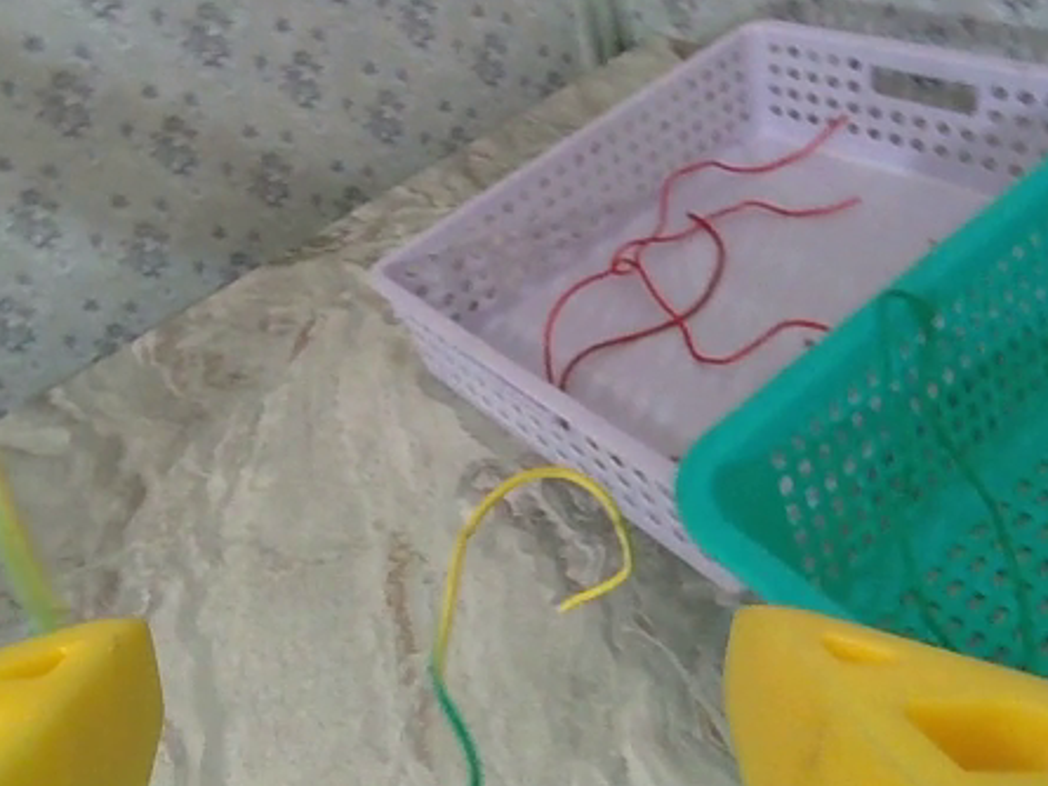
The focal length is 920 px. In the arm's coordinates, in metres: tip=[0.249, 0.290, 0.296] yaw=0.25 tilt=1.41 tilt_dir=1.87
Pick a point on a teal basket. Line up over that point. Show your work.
Teal basket: at (954, 478)
Spot straight below the gripper: below the picture
Error right in the picture: about 0.160 m
Error up in the picture: about 0.222 m
Picture right, in the arm's axes = (cos(yaw), sin(yaw)) = (cos(0.25), sin(0.25)) = (0.969, 0.247)
Picture up, in the arm's axes = (-sin(yaw), cos(yaw)) = (-0.247, 0.969)
Move = error right * picture right + error up * picture up = 0.160 * (0.969, 0.247) + 0.222 * (-0.247, 0.969) = (0.100, 0.255) m
Target = tip + move = (0.249, 0.290) + (0.100, 0.255) = (0.349, 0.545) m
Distance to move = sqrt(0.100^2 + 0.255^2) = 0.274 m
Lined up to begin with (within 0.02 m)? 0.274 >= 0.02, so no
